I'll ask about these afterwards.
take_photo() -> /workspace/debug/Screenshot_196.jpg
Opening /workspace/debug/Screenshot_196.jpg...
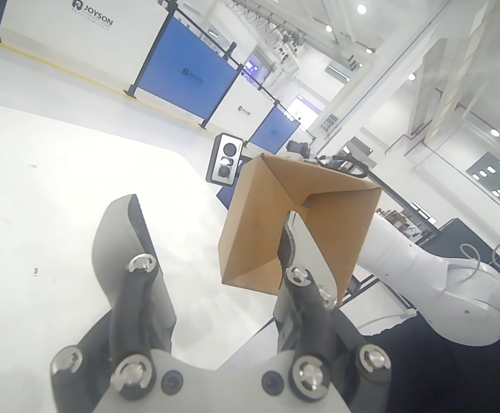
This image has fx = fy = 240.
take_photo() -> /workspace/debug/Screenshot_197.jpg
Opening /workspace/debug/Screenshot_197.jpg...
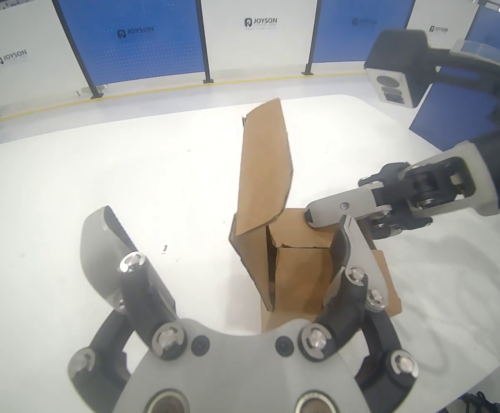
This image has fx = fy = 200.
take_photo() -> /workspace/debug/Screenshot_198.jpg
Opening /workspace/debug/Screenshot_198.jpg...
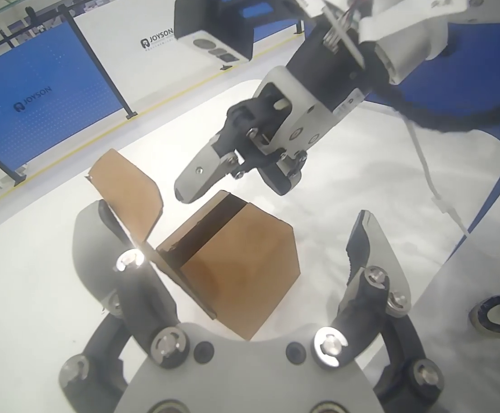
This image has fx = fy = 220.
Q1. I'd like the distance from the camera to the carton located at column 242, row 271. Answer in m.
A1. 0.15

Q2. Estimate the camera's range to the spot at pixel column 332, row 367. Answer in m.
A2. 0.05

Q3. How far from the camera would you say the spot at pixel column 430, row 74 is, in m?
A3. 0.29

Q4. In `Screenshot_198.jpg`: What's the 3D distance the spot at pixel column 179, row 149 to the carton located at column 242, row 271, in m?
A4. 0.37

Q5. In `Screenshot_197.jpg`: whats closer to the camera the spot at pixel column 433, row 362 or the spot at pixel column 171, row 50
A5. spot at pixel column 433, row 362

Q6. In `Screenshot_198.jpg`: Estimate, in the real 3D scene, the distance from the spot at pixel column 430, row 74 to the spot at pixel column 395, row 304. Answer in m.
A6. 0.37

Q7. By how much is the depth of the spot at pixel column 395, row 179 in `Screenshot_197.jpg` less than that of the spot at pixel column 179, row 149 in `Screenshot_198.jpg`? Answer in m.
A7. 0.31

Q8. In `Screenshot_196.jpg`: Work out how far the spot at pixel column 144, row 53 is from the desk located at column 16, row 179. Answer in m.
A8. 3.30

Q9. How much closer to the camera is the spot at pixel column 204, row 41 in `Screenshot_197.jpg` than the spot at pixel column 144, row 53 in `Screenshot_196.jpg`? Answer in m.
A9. 0.46

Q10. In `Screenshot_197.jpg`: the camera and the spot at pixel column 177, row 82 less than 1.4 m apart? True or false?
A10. False.

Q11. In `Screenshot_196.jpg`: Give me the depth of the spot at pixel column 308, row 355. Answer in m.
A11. 0.07

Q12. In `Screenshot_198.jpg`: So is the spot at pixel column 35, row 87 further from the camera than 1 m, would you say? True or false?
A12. True.

